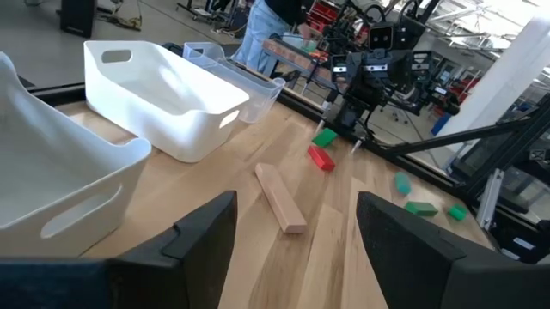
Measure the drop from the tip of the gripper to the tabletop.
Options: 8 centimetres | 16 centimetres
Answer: 16 centimetres
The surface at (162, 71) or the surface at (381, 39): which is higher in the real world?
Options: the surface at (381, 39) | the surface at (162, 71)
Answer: the surface at (381, 39)
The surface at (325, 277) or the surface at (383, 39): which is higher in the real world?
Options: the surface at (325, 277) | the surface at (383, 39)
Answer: the surface at (383, 39)
